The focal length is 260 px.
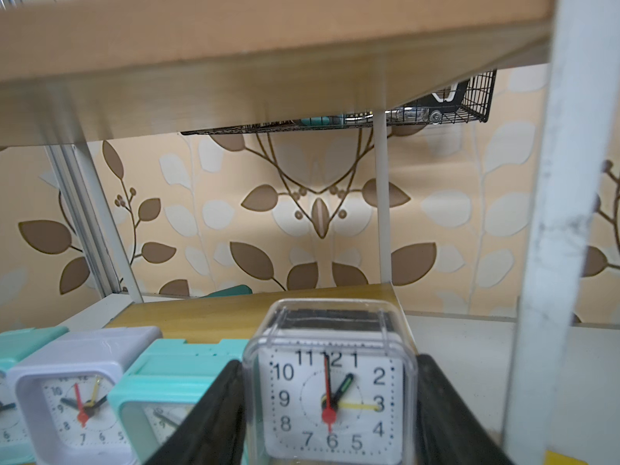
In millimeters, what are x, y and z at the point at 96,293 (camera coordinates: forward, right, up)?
(697, -538, -145)

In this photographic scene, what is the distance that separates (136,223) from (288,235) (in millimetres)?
392

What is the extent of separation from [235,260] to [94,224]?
0.38m

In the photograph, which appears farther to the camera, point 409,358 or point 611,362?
point 611,362

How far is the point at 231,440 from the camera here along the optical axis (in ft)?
0.22

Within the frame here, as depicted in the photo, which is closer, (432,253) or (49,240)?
(432,253)

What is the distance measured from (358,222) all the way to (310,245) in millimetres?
111

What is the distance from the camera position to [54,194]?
0.63m

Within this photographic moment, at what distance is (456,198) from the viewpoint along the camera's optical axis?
1.372 feet

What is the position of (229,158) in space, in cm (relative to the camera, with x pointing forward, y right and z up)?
(53.3, -15.9, 14.0)

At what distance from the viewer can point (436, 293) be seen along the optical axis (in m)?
0.48

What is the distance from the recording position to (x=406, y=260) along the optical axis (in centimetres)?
48.0

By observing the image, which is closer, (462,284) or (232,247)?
(462,284)

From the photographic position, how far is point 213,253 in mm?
617

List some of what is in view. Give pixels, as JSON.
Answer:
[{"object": "clear clock", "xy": [331, 407]}]

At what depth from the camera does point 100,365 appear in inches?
5.22

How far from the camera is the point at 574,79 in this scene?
44 millimetres

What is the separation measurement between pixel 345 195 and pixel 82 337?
1.302ft
